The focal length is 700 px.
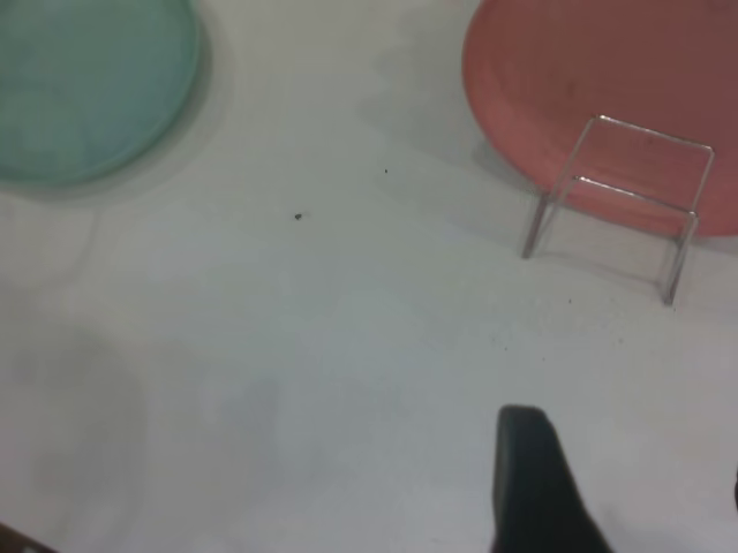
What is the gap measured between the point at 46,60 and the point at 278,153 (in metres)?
0.210

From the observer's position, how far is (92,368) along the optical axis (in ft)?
1.488

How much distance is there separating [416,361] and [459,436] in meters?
0.051

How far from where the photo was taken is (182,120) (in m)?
0.516

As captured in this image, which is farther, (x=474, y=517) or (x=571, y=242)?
(x=571, y=242)

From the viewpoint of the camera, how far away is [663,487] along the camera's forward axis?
0.378 m

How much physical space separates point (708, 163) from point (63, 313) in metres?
0.408

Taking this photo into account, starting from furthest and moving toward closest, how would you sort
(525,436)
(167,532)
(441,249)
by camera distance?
(441,249) > (167,532) > (525,436)

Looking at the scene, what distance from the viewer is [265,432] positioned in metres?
0.421

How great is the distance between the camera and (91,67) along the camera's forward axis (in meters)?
0.539

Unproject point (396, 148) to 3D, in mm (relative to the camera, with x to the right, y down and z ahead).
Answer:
(23, -92, 481)

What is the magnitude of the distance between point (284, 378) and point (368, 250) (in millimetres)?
98

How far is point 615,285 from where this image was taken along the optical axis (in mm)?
423

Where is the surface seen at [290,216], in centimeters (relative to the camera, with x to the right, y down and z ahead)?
(-4.9, -4.5, 47.4)

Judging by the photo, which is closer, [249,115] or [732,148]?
[732,148]

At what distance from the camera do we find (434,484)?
396mm

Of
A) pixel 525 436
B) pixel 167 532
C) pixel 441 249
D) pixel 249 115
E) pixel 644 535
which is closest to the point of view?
pixel 525 436

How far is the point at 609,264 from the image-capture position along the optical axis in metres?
0.428

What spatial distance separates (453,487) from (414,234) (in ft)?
0.524

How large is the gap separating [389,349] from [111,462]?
0.596ft

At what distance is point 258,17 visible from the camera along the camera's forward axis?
21.24 inches

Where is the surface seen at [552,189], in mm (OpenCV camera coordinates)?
(117, -57, 435)

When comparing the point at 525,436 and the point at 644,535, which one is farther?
the point at 644,535
